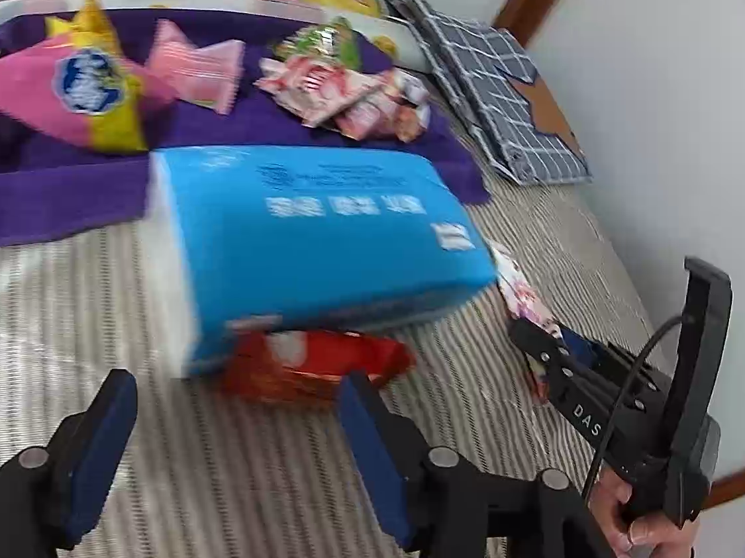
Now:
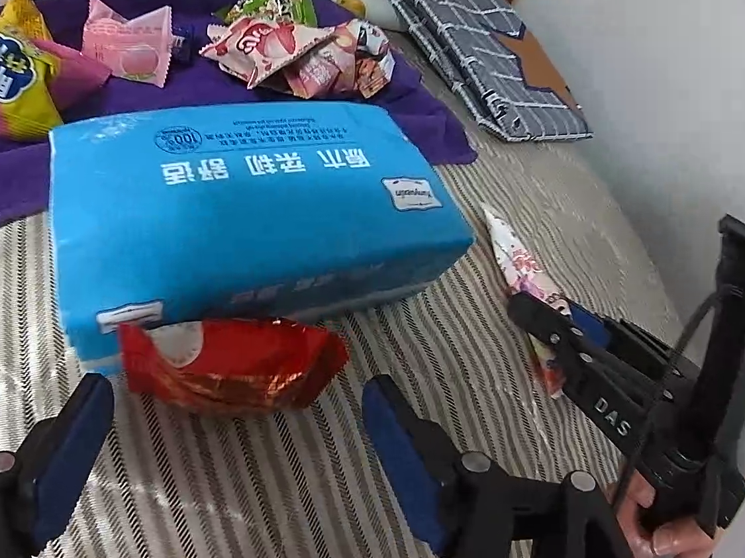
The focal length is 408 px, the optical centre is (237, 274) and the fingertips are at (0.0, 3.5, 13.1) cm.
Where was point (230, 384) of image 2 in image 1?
[321, 382]
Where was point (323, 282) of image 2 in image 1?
[388, 305]
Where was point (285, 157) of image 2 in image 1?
[360, 200]
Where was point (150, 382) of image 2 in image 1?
[244, 380]
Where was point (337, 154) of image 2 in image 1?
[399, 200]
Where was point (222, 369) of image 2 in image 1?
[318, 370]
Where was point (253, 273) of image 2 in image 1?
[340, 295]
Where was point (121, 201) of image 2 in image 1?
[238, 228]
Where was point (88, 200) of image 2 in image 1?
[212, 225]
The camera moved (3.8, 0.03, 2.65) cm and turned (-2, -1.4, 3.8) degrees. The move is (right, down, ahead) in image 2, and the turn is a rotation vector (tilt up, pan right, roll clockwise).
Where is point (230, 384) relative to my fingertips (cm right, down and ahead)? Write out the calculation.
Match in image 1: (321, 382)
Lens distortion: small
Corrected for the turn = (321, 382) rotated by (2, 1.4, -3.8) degrees = (337, 361)
Parallax in x = 337 - 230 = 107 px
Pixels from centre = 337 - 237 = 100 px
Depth = (focal length * move right - pixels from centre * move ahead) / parallax = (408 * 3.8 - 100 * 2.65) / 107 = (1550.4 - 265) / 107 = 1285.4 / 107 = 12.0 cm
Right of the camera = (x - centre x) * depth / focal length = (230 - 237) * 12.0 / 408 = -0.2 cm
Down from the camera = (y - centre y) * depth / focal length = (384 - 274) * 12.0 / 408 = 3.2 cm
Offset = (right, down, depth) - fingertips = (-0.2, 3.2, 12.0) - (0.0, 3.5, 13.1) = (-0.2, -0.3, -1.1) cm
Between the fingers? yes
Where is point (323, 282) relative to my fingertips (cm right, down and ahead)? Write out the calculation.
Match in image 1: (388, 305)
Lens distortion: too large to triangulate
Estimated depth ≈ 13.1 cm
Right of the camera = (x - centre x) * depth / focal length = (323 - 237) * 13.1 / 408 = 2.8 cm
Down from the camera = (y - centre y) * depth / focal length = (282 - 274) * 13.1 / 408 = 0.3 cm
Offset = (right, down, depth) - fingertips = (2.8, 0.3, 13.1) - (0.0, 3.5, 13.1) = (2.8, -3.2, 0.0) cm
Between the fingers? no
